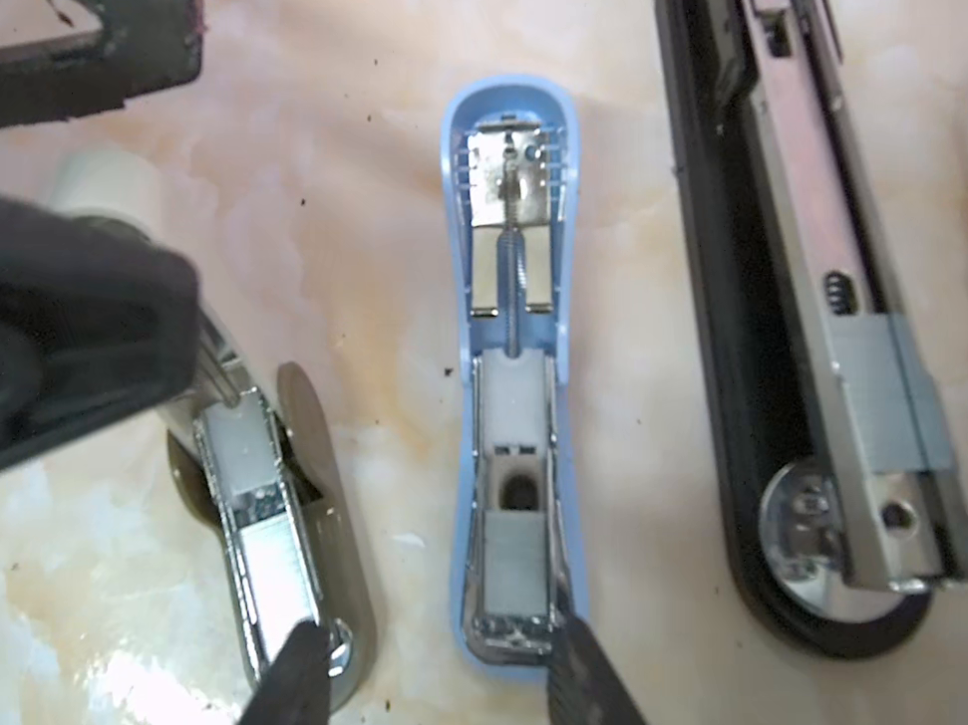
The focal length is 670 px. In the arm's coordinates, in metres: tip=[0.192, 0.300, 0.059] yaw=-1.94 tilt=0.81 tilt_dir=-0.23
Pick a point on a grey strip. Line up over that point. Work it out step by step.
Grey strip: pixel (506, 556)
Where the gripper would land: (458, 616)
Error right in the image ≈ 0.010 m
Error up in the image ≈ 0.010 m
Image right, in the arm's axes = (cos(yaw), sin(yaw)) = (cos(-1.94), sin(-1.94)) = (-0.361, -0.933)
Image up, in the arm's axes = (-sin(yaw), cos(yaw)) = (0.933, -0.361)
Move = error right · image right + error up · image up = 0.010 · (-0.361, -0.933) + 0.010 · (0.933, -0.361) = (0.006, -0.013) m
New position = tip + move = (0.192, 0.300) + (0.006, -0.013) = (0.198, 0.287) m
Distance to move = √(0.006² + (-0.013)²) = 0.014 m
Lined up before the move (within 0.02 m)? 0.014 < 0.02, so yes
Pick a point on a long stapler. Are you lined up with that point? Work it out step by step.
Long stapler: pixel (818, 297)
Where the gripper would land: (458, 616)
Error right in the image ≈ 0.070 m
Error up in the image ≈ 0.053 m
Image right, in the arm's axes = (cos(yaw), sin(yaw)) = (cos(-1.94), sin(-1.94)) = (-0.361, -0.933)
Image up, in the arm's axes = (-sin(yaw), cos(yaw)) = (0.933, -0.361)
Move = error right · image right + error up · image up = 0.070 · (-0.361, -0.933) + 0.053 · (0.933, -0.361) = (0.024, -0.084) m
New position = tip + move = (0.192, 0.300) + (0.024, -0.084) = (0.216, 0.216) m
Distance to move = √(0.024² + (-0.084)²) = 0.087 m
Lined up (within 0.02 m)? 0.087 ≥ 0.02, so no
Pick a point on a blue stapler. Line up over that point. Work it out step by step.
Blue stapler: pixel (506, 379)
Where the gripper would land: (458, 616)
Error right in the image ≈ 0.011 m
Error up in the image ≈ 0.043 m
Image right, in the arm's axes = (cos(yaw), sin(yaw)) = (cos(-1.94), sin(-1.94)) = (-0.361, -0.933)
Image up, in the arm's axes = (-sin(yaw), cos(yaw)) = (0.933, -0.361)
Move = error right · image right + error up · image up = 0.011 · (-0.361, -0.933) + 0.043 · (0.933, -0.361) = (0.036, -0.026) m
New position = tip + move = (0.192, 0.300) + (0.036, -0.026) = (0.228, 0.274) m
Distance to move = √(0.036² + (-0.026)²) = 0.044 m
Lined up before the move (within 0.02 m)? 0.044 ≥ 0.02, so no
